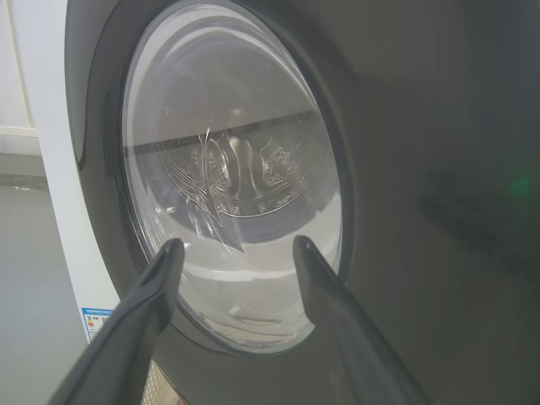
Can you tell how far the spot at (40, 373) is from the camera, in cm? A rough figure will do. It's roughly 48 cm from the lens.
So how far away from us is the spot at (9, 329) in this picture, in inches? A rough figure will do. The spot at (9, 329) sits about 21 in away.
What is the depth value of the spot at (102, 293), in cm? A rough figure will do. That's 47 cm.
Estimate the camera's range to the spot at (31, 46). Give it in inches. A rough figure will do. I'd say 11 in.
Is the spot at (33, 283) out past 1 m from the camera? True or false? False
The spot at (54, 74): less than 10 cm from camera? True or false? False
